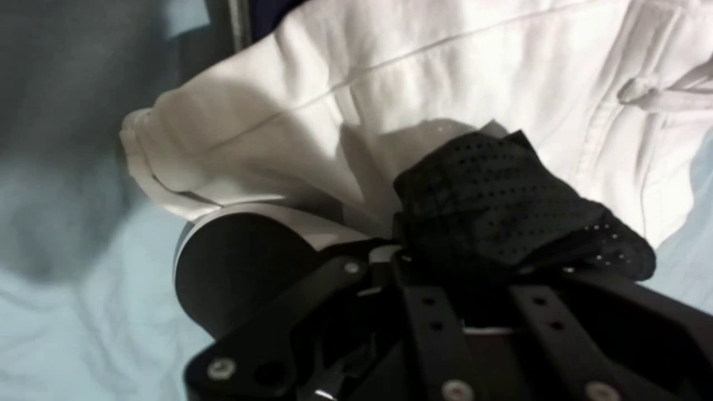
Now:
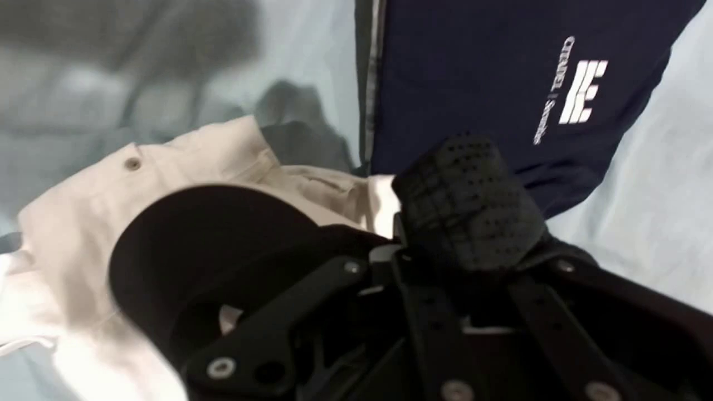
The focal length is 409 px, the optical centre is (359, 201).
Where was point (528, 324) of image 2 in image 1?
on the gripper
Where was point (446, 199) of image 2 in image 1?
moved
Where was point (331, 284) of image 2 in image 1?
on the gripper
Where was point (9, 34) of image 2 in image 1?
out of view
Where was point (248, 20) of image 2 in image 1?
[17, 84]
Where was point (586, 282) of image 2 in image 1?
on the gripper
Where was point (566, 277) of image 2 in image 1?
on the gripper
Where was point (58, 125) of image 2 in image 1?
out of view
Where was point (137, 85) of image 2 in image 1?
out of view
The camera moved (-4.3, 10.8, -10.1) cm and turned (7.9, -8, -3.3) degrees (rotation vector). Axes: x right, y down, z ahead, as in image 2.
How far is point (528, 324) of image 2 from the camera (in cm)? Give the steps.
Same point in image 1: it moves with the camera, so can't triangulate
Depth by eye ≈ 9.0 cm
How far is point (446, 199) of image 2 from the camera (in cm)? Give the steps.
Same point in image 1: it moved, so can't triangulate
Depth by eye ≈ 12.5 cm
